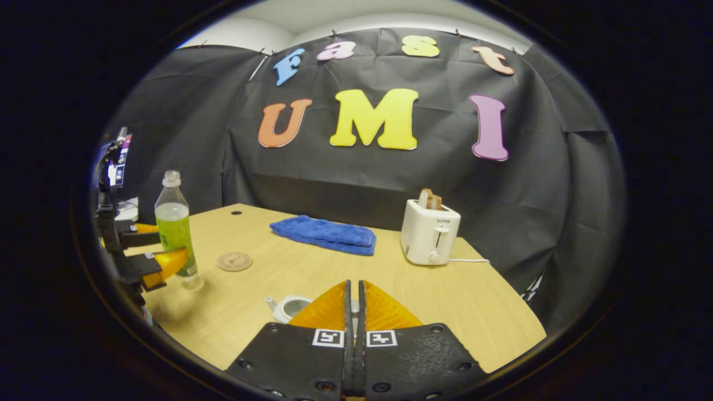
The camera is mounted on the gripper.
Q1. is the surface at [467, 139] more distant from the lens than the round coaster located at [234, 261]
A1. yep

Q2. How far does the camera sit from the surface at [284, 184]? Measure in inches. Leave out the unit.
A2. 30.5

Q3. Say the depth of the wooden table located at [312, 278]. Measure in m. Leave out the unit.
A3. 0.352

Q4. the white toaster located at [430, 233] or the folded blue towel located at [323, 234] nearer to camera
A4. white toaster

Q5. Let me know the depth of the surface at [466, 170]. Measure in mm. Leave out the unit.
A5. 545

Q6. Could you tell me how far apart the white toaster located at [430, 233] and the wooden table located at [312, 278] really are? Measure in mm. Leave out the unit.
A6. 309

